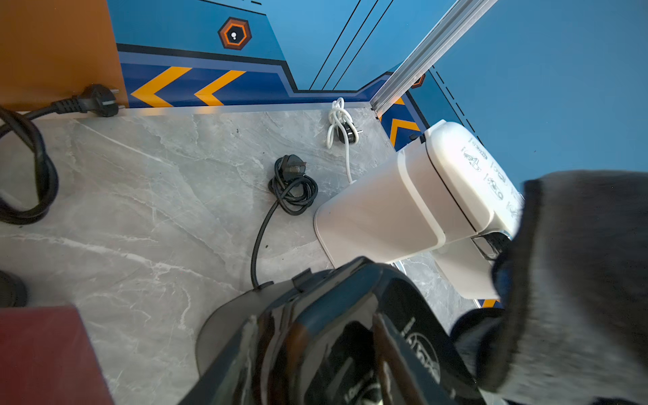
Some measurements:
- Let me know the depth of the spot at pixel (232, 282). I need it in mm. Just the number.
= 296
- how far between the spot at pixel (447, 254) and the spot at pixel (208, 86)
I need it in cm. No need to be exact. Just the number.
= 42
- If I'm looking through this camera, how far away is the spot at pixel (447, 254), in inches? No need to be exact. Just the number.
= 10
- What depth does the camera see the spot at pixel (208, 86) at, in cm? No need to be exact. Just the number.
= 37
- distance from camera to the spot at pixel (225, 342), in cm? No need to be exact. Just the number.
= 22
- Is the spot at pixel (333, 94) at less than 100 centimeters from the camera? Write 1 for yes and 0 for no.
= 1
